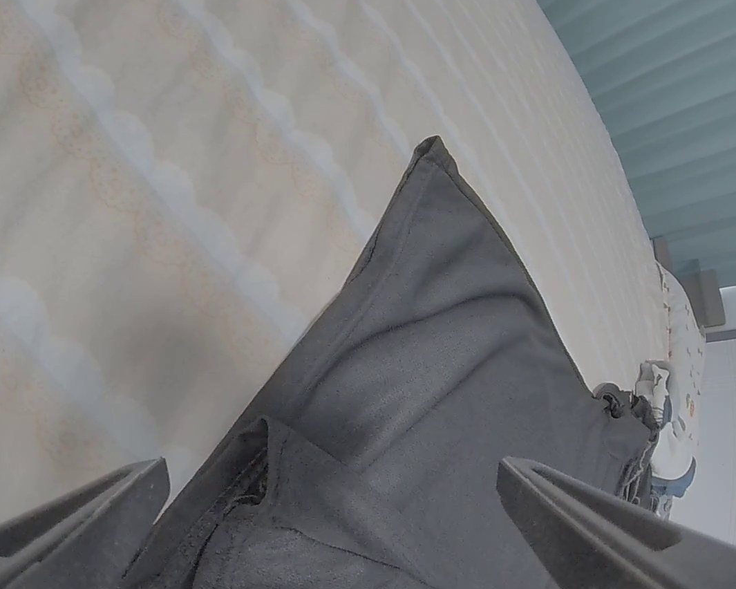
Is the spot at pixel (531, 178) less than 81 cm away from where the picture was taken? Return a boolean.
true
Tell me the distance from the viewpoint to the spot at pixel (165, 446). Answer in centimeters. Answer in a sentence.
The distance between the lens and the spot at pixel (165, 446) is 11.5 cm.
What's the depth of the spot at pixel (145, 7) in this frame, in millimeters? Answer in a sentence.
The camera sees the spot at pixel (145, 7) at a depth of 128 mm.
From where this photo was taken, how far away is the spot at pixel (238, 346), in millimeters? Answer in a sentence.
In this image, the depth of the spot at pixel (238, 346) is roughly 141 mm.
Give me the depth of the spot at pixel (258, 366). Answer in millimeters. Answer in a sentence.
Seen from the camera, the spot at pixel (258, 366) lies at a depth of 146 mm.
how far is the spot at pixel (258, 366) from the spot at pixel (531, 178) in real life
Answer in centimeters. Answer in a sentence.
The estimated distance from the spot at pixel (258, 366) to the spot at pixel (531, 178) is 38.4 cm.
